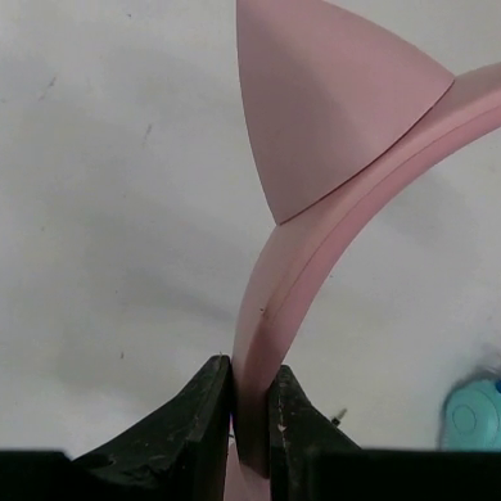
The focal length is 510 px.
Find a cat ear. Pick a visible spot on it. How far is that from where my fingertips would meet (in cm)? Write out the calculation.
Where the fingertips would meet: at (249, 369), depth: about 14.9 cm
Cat ear: at (334, 89), depth: about 11.2 cm
Forward = object depth - fingertip depth = 11.2 - 14.9 = -3.7 cm
Right of the fingertips: about 2.0 cm
Down from the fingertips: about -6.6 cm
Straight-line distance = sqrt(forward^2 + right^2 + down^2) = sqrt((-3.7)^2 + 2.0^2 + (-6.6)^2) = 7.8 cm
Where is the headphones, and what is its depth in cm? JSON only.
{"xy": [353, 112], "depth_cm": 11.1}
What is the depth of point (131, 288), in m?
0.38
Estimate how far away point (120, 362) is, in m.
0.40
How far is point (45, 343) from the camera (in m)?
0.36
